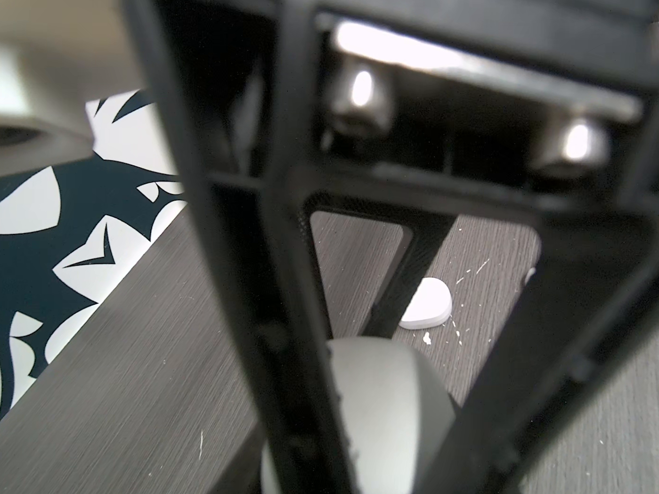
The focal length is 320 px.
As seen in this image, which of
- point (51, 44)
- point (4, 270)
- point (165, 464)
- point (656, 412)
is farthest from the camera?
point (4, 270)

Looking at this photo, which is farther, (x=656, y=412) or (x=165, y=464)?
(x=165, y=464)

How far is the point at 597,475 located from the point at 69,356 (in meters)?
0.631

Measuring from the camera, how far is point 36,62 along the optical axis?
0.065 m

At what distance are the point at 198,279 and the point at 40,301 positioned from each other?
0.817 feet

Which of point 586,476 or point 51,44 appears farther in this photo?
point 586,476

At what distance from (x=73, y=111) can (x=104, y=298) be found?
2.041ft

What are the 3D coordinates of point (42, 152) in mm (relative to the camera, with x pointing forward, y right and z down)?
(81, -67, -21)

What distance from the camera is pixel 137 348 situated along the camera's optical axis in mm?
456

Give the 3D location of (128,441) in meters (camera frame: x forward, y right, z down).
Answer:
(0.374, -0.213, 0.195)

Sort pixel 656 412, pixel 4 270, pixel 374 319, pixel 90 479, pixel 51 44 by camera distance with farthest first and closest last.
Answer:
pixel 4 270
pixel 90 479
pixel 656 412
pixel 374 319
pixel 51 44

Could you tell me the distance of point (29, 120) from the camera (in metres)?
0.067

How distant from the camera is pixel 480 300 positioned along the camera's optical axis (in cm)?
28.9

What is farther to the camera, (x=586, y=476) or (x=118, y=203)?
(x=118, y=203)

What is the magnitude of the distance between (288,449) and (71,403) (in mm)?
542

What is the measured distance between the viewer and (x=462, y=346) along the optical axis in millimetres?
274

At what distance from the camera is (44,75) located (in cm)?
6.7

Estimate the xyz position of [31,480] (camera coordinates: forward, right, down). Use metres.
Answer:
(0.402, -0.328, 0.242)

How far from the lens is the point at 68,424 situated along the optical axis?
1.402 feet

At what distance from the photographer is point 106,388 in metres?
0.438

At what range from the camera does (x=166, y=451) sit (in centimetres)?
34.7

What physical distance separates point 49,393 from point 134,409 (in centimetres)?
17.3

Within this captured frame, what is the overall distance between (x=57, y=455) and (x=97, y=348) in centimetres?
12.2
